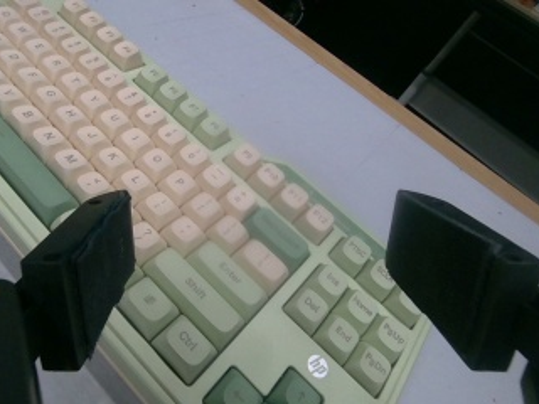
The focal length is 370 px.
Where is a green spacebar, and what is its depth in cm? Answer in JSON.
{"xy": [32, 180], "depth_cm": 17.2}
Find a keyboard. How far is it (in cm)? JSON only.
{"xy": [265, 315], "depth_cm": 17.3}
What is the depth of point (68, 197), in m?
0.172
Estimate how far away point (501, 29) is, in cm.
126.8
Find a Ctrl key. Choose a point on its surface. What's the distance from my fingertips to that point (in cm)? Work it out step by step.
Where the fingertips would meet: at (260, 230), depth ≈ 11.2 cm
Ctrl key: at (186, 349), depth ≈ 14.6 cm
Ahead = object depth - fingertip depth = 14.6 - 11.2 = 3.4 cm
Right of the fingertips ≈ -2.7 cm
Down from the fingertips ≈ 5.0 cm
Straight-line distance = sqrt(ahead^2 + right^2 + down^2) = sqrt(3.4^2 + (-2.7)^2 + 5.0^2) = 6.6 cm
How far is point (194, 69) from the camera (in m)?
0.332
